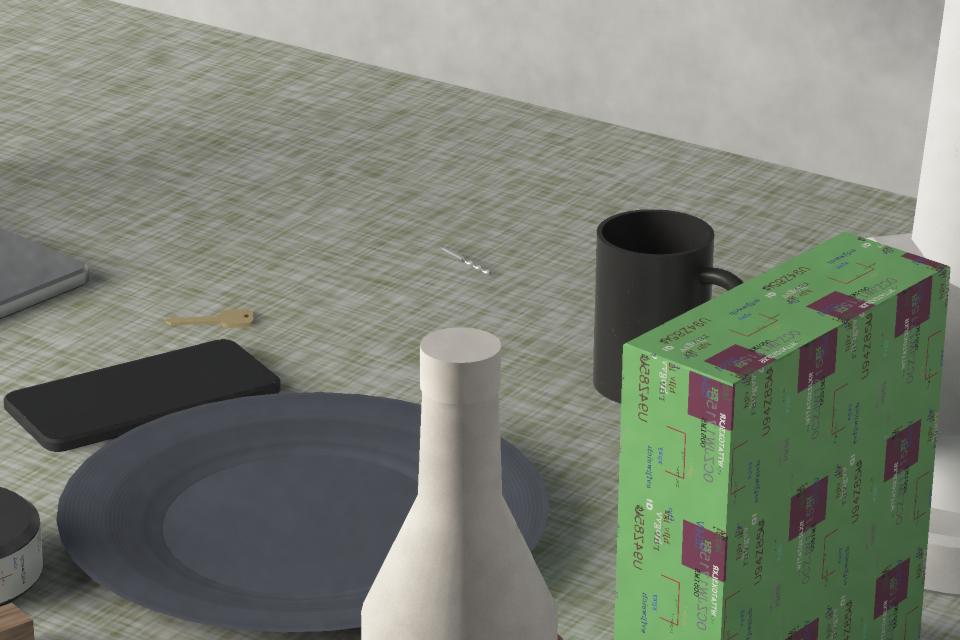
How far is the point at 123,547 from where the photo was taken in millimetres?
1516

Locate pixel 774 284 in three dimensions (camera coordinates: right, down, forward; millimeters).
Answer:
(133, -16, 1315)

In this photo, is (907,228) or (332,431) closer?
(332,431)

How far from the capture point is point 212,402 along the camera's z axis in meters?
1.675

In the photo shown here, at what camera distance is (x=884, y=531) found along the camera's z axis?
1362 mm

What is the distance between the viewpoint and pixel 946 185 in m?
1.430

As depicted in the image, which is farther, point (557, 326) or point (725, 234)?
point (725, 234)

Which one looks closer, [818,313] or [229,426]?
[818,313]

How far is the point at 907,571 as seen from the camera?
1391 millimetres

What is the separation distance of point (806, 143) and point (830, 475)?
72.5 cm

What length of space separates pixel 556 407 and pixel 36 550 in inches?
13.45

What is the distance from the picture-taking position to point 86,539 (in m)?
1.517

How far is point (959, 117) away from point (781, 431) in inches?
8.98

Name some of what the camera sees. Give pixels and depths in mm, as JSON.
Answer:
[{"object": "key", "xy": [224, 318], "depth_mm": 1786}, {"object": "phone", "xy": [136, 393], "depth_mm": 1682}]

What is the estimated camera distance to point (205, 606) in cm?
145.9

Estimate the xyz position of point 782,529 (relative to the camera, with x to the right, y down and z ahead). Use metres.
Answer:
(0.134, 0.093, 1.290)

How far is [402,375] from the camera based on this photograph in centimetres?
172.4

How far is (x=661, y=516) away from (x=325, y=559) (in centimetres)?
29.3
